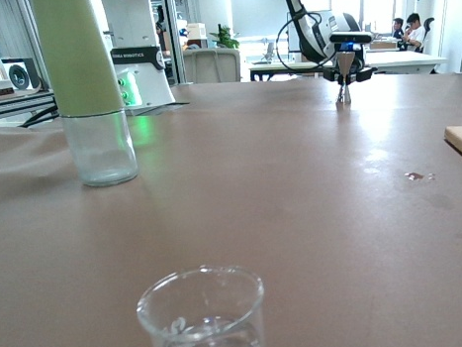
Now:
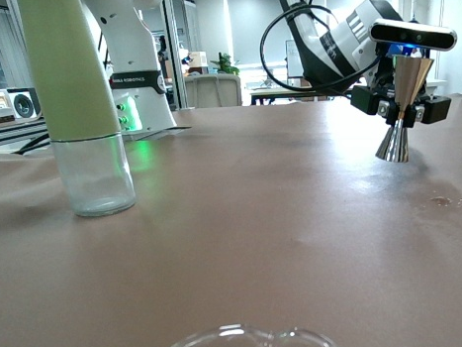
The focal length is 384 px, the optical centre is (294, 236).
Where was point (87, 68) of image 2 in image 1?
[93, 50]
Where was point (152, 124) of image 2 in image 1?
[152, 99]
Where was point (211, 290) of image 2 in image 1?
[204, 248]
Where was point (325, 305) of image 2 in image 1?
[299, 260]
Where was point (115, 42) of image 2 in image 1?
[114, 17]
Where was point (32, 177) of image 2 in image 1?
[39, 150]
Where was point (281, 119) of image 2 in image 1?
[278, 96]
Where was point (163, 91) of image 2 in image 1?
[162, 67]
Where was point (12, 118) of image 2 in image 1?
[11, 90]
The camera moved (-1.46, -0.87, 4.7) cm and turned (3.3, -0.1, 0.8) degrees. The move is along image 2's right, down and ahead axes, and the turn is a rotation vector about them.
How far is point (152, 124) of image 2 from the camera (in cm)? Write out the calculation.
In image 1: (152, 99)
Lens distortion: small
With the camera's turn undone = (152, 99) rotated by (-3.3, 0.1, -0.8) degrees = (154, 125)
Parallax in x = 154 - 152 = 2 px, too small to triangulate
Estimated depth ~ 94.5 cm
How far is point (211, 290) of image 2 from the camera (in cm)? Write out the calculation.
In image 1: (204, 248)
Lens distortion: small
With the camera's turn undone = (204, 248) rotated by (-3.3, 0.1, -0.8) degrees = (205, 271)
Parallax in y = 271 - 290 = -19 px
Pixels from centre = 271 - 236 = 35 px
Depth = (focal length * move down - pixels from centre * move ahead) / parallax = (384 * (-0.87) - 35 * 4.7) / (-19) = (-334.08 - 164.5) / (-19) = -498.58 / (-19) = 26.2 cm
